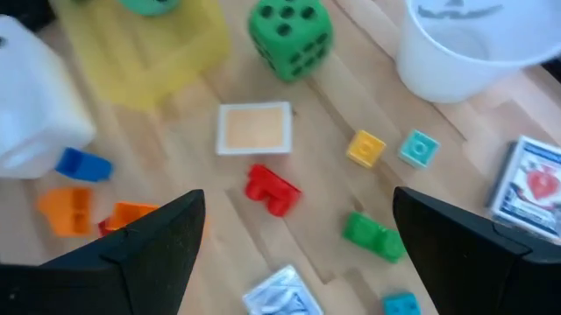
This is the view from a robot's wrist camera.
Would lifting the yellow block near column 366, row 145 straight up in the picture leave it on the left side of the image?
no
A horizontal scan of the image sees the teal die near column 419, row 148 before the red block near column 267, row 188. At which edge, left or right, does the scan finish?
left
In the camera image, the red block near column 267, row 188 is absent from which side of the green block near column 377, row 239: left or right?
right
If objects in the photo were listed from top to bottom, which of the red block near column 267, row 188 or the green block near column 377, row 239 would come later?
the green block
